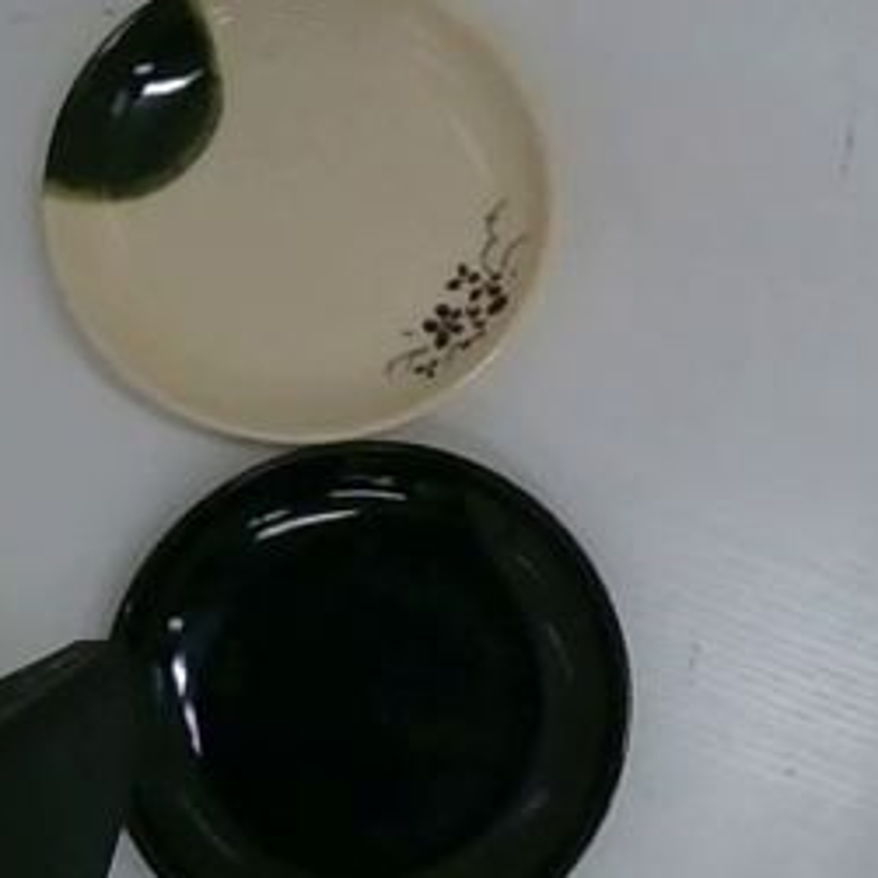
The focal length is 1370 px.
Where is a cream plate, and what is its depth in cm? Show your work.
Location: (302, 194)
Edge pixels: (43, 201), (550, 201)
Size in pixels = 550 − 43 = 507 px
Actual size ≈ 15.1 cm
Distance from the camera = focal length × actual size / size in pixels = 1370 × 15.1 / 507 = 40.8 cm
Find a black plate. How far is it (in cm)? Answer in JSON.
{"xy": [372, 697], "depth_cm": 39.9}
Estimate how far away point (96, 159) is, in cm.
40.9
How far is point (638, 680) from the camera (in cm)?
41.6
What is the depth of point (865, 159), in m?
0.447
